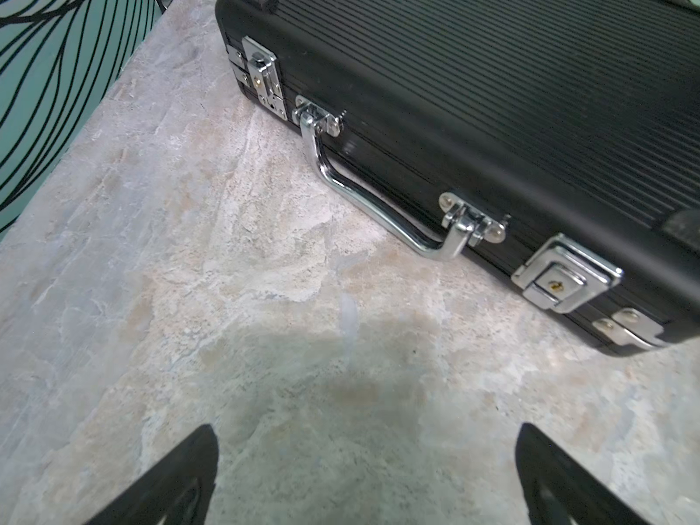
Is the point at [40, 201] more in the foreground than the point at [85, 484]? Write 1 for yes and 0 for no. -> 0
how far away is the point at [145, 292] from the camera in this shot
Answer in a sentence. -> From the lens, the point at [145, 292] is about 18 cm away.
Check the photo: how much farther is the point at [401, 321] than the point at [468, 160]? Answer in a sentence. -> Behind the point at [468, 160], at a greater camera distance, sits the point at [401, 321], by 3 cm.
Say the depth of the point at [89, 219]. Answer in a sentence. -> Measured from the camera, the point at [89, 219] is 21 cm away.
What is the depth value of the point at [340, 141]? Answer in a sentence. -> From the viewpoint of this photo, the point at [340, 141] is 19 cm away.
